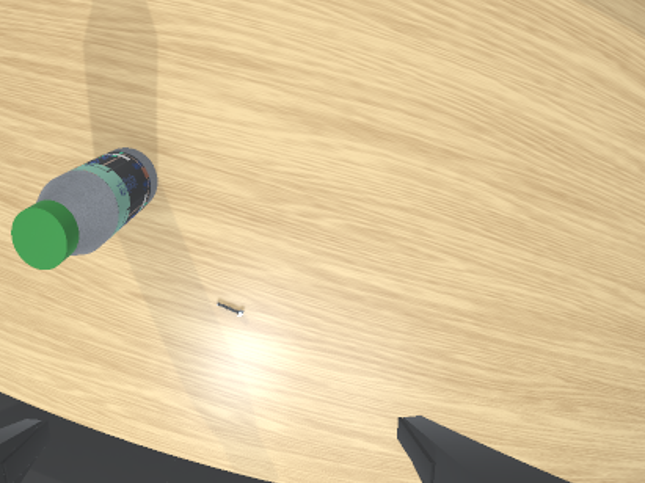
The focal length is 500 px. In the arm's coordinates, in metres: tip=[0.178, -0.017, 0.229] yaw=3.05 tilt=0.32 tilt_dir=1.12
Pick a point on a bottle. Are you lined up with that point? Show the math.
Bottle: pixel (83, 207)
Spot straight below the gripper: (273, 220)
Offset right in the image: about -0.083 m
Offset up in the image: about 0.036 m
Image right, in the arm's axes = (cos(yaw), sin(yaw)) = (cos(3.05), sin(3.05)) = (-0.996, 0.091)
Image up, in the arm's axes = (-sin(yaw), cos(yaw)) = (-0.091, -0.996)
Move = offset right * image right + offset up * image up = -0.083 * (-0.996, 0.091) + 0.036 * (-0.091, -0.996) = (0.079, -0.043) m
Target = tip + move = (0.178, -0.017) + (0.079, -0.043) = (0.257, -0.060) m
Distance to move = sqrt(0.079^2 + (-0.043)^2) = 0.090 m
Lined up (within 0.02 m)? 0.090 >= 0.02, so no
